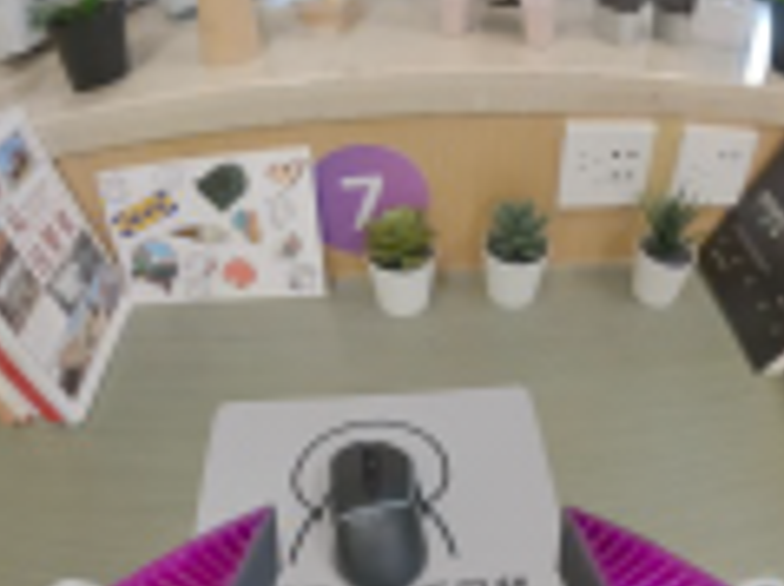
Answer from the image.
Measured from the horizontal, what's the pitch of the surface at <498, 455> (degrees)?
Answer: 1
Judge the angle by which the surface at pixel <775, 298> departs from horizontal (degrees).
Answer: 64
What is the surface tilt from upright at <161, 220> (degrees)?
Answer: 9
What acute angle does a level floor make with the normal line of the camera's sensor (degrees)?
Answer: 42
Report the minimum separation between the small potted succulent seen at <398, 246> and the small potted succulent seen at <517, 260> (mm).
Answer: 48
